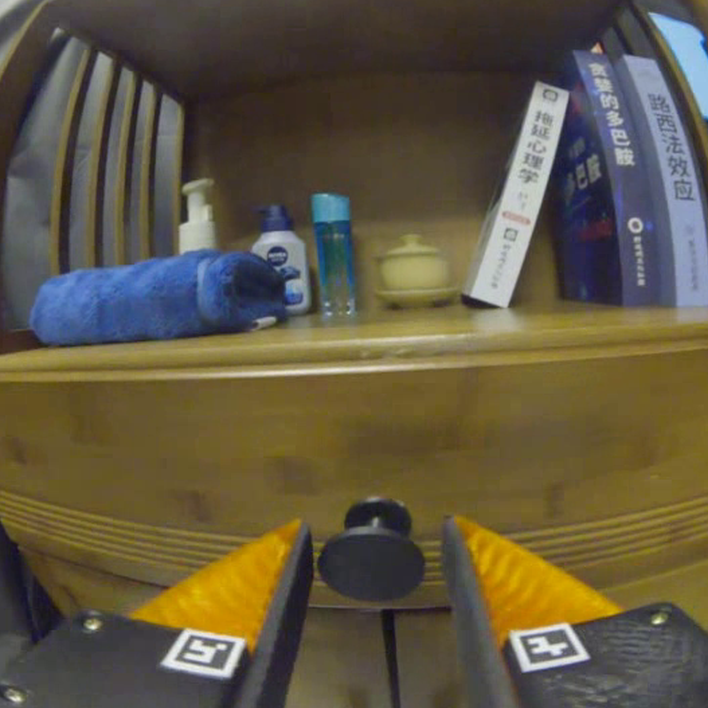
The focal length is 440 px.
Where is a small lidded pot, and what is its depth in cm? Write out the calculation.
Pixel: (414, 272)
Opposite edges: (379, 271), (449, 271)
Size in pixels = 449 - 379 = 70 px
True size ≈ 6.8 cm
Depth = focal length · true size / size in pixels = 440 · 6.8 / 70 = 42.7 cm
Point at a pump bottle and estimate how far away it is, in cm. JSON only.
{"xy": [198, 216], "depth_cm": 44.4}
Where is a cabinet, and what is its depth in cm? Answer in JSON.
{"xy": [371, 662], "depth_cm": 17.8}
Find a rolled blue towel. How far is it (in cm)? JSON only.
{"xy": [153, 297], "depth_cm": 24.0}
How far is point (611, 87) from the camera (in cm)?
26.5
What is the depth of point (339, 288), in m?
0.451
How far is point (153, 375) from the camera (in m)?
0.174
